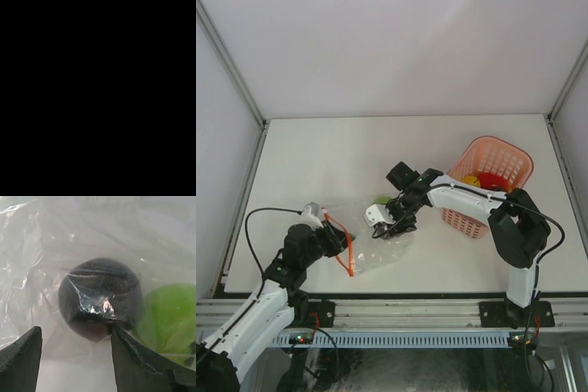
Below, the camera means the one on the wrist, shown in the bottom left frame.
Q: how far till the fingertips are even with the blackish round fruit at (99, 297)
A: Approx. 0.021 m.
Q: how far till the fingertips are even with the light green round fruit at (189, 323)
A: Approx. 0.017 m.
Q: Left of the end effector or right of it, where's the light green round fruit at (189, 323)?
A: Right, as far as I can tell.
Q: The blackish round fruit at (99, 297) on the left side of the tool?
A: No
